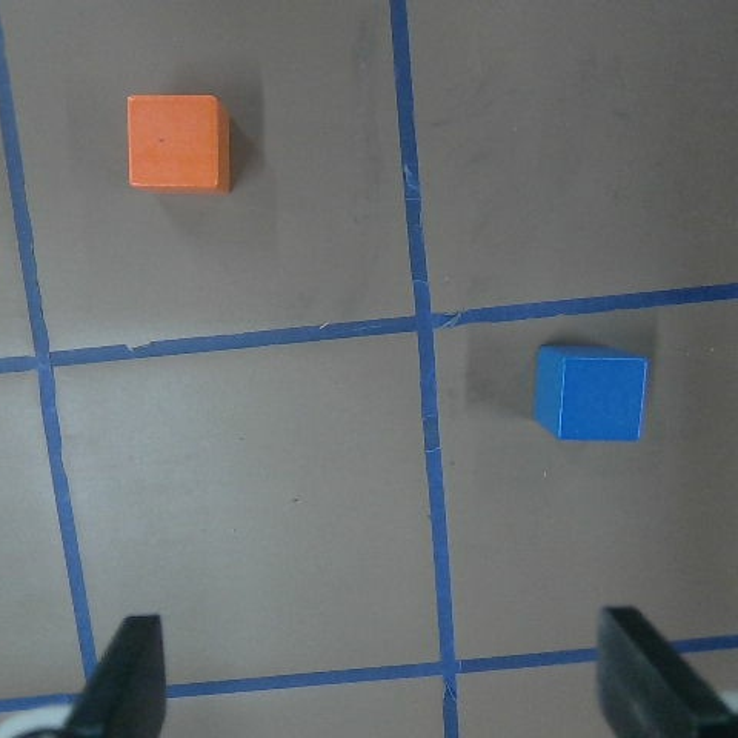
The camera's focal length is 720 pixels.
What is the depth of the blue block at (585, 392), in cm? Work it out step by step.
Actual span ≈ 6.4 cm
Edges: (535, 390), (644, 396)
Span in pixels = √((644 - 535)² + (396 - 390)²) = 109 px
Depth = focal length × actual span / span in pixels = 720 × 6.4 / 109 = 42.3 cm
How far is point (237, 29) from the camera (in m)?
0.427
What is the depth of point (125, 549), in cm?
48.0
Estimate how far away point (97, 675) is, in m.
0.121
